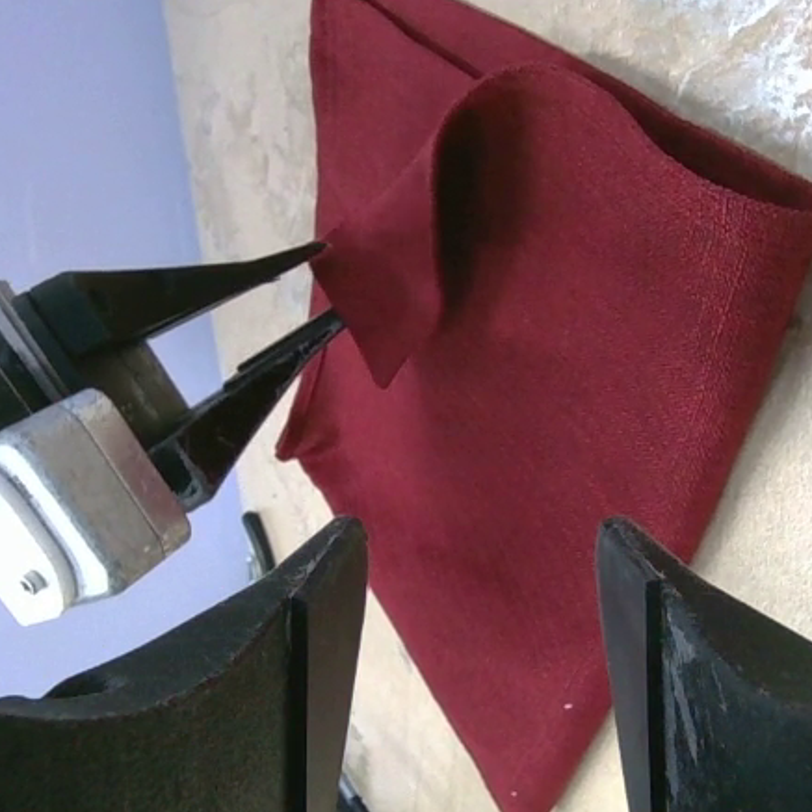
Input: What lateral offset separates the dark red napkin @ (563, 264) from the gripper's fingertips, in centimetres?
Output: That's 2.3 cm right.
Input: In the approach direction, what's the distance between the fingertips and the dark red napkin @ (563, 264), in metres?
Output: 0.101 m from the fingertips.
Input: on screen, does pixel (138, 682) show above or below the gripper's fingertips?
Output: Pixel (138, 682) appears below the gripper's fingertips in the shot.
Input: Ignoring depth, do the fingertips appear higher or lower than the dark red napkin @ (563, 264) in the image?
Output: The fingertips are lower in the image.
